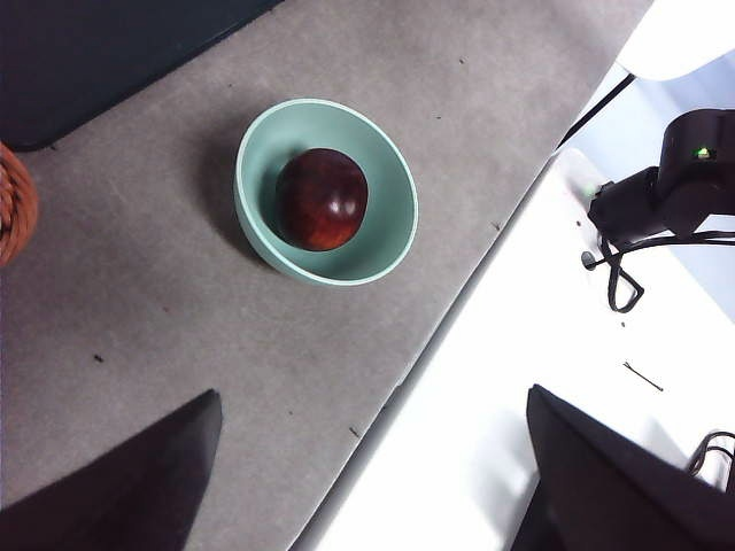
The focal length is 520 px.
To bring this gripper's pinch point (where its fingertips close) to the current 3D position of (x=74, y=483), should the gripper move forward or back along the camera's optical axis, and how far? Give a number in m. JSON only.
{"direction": "back", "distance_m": 0.041}

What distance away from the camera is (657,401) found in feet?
1.642

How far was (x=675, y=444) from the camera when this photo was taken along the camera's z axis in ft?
1.633

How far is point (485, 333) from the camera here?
41.9cm

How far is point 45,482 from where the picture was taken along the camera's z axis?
0.258 m

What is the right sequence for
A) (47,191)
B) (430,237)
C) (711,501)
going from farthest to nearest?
1. (430,237)
2. (47,191)
3. (711,501)

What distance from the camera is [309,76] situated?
1.311 feet

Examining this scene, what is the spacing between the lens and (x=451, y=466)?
37.2cm

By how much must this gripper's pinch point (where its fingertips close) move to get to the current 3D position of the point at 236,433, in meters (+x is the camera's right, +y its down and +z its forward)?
(-0.084, 0.063, 0.185)

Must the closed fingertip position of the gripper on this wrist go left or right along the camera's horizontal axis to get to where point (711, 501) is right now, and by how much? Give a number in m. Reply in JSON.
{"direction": "right", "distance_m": 0.047}

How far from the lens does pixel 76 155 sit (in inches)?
11.91

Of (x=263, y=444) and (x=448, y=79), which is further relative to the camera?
(x=448, y=79)

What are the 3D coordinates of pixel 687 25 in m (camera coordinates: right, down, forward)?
(0.616, -0.497, 1.035)

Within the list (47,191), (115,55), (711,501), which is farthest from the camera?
(115,55)

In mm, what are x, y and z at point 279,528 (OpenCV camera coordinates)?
(-57, 148, 307)

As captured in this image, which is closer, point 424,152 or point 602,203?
point 424,152

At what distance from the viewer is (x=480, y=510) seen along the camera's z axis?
374mm

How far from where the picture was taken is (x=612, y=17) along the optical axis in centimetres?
64.7

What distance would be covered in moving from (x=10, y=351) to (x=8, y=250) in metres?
0.069

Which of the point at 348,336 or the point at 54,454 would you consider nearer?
the point at 54,454

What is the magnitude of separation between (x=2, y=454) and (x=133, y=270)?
0.111 m

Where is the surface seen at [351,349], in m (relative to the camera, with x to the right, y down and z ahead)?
(-0.017, 0.051, 0.359)

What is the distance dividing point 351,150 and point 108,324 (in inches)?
7.46

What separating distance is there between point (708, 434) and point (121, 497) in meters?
0.593

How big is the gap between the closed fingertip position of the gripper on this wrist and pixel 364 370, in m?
0.239

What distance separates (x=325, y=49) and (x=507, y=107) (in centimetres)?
19.1

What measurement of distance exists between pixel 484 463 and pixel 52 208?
12.87 inches
